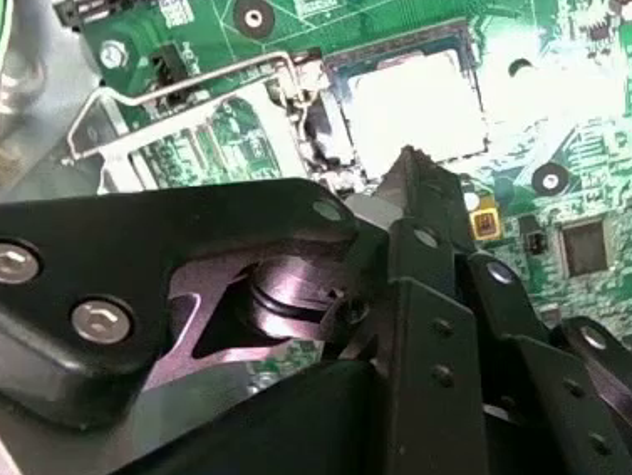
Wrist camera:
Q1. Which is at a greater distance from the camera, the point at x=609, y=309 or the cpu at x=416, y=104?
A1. The point at x=609, y=309.

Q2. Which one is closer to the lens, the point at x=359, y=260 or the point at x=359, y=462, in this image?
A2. The point at x=359, y=462.

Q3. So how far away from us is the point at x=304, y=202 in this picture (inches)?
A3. 4.6 inches.

